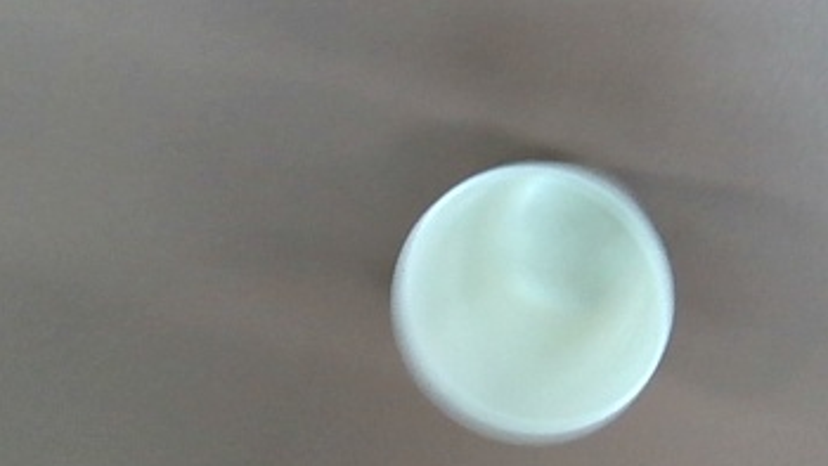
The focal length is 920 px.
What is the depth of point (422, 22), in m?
0.329
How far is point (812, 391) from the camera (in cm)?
32.8
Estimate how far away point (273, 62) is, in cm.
34.1
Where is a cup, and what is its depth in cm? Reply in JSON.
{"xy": [531, 296], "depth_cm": 33.1}
